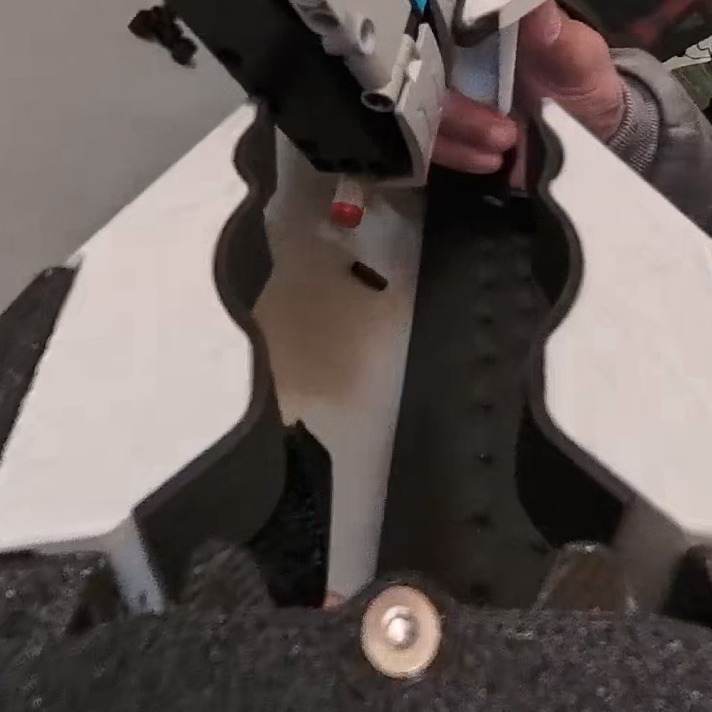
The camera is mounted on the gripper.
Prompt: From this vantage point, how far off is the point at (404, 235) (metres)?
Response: 0.320 m.

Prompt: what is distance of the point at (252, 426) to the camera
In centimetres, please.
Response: 7.6 cm.

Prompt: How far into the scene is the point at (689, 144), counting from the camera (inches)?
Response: 13.3 in.

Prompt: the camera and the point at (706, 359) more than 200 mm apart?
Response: No.

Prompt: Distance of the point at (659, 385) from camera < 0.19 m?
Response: Yes.

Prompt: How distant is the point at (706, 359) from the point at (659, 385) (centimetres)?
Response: 0.7 cm.

